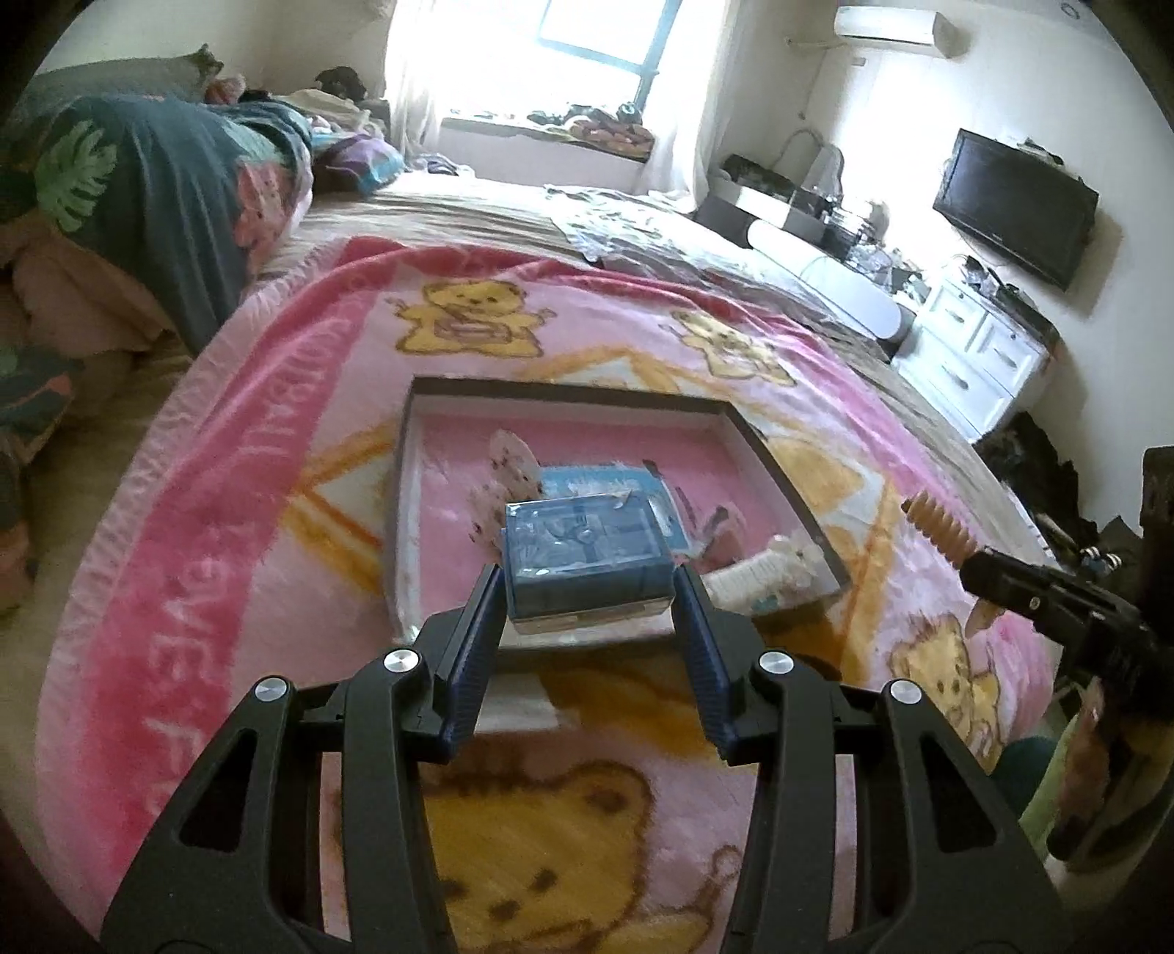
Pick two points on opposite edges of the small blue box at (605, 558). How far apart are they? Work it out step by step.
Actual span: about 4.2 cm
Endpoints: (504, 569), (670, 552)
Span in pixels = sqrt((670 - 504)^2 + (569 - 552)^2) = 167 px
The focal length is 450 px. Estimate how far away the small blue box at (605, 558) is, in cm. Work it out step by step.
Distance from the camera = focal length * actual span / span in pixels = 450 * 4.2 / 167 = 11.3 cm
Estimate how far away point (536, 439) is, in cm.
37.1
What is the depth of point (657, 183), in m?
2.47
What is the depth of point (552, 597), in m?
0.11
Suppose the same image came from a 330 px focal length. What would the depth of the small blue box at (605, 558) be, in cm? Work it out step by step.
Distance from the camera = focal length * actual span / span in pixels = 330 * 4.2 / 167 = 8.3 cm
